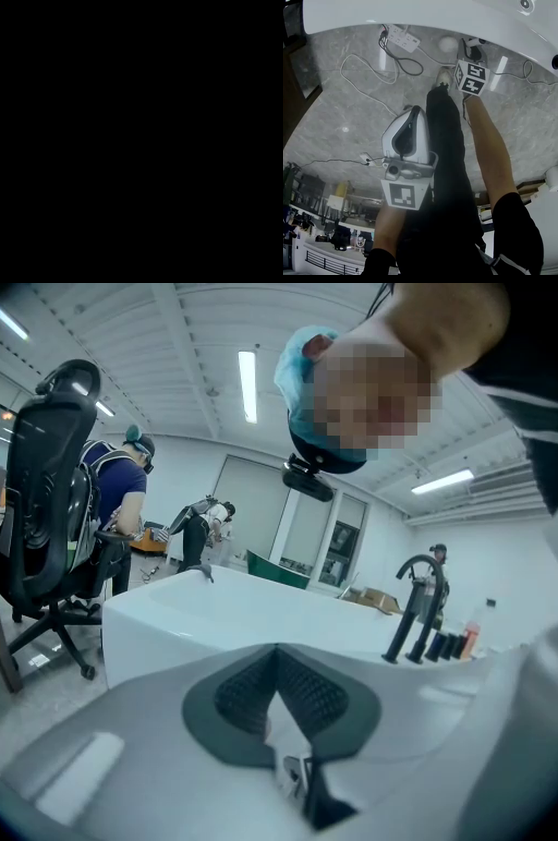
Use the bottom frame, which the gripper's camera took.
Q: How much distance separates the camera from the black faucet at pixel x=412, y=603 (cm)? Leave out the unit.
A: 29
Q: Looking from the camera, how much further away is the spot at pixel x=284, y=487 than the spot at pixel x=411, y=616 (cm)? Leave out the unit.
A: 292
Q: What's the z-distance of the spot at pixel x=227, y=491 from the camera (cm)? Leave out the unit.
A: 305
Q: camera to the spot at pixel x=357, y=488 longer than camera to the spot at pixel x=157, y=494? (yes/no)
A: Yes.
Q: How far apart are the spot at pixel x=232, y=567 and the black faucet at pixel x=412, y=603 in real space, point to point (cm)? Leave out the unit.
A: 303
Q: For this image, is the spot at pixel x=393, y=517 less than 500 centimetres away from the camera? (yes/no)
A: Yes.
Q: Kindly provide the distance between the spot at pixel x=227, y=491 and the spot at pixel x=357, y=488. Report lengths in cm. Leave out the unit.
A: 283
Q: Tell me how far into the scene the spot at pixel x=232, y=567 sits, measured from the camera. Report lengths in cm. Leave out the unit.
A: 308
